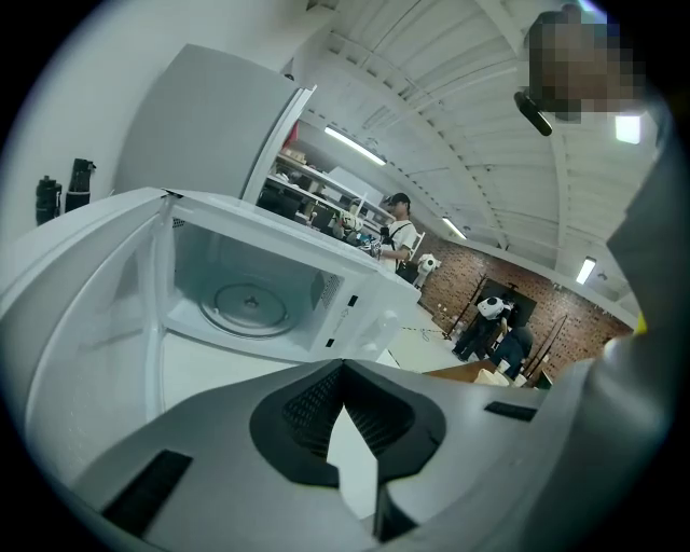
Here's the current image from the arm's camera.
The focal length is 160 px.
Is it more than 0.5 ft from the camera to the turntable at 249,306?
Yes
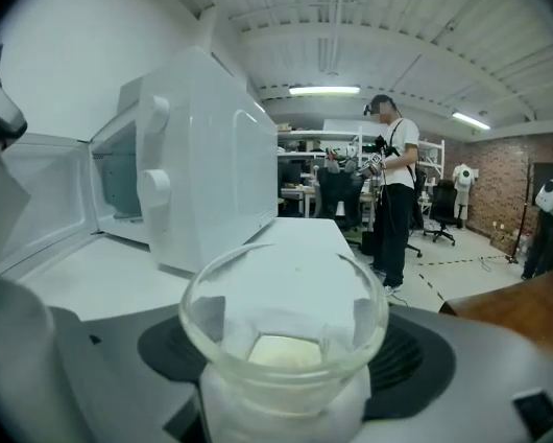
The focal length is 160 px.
Is it more than 1.8 ft from the camera to the spot at 412,141?
Yes
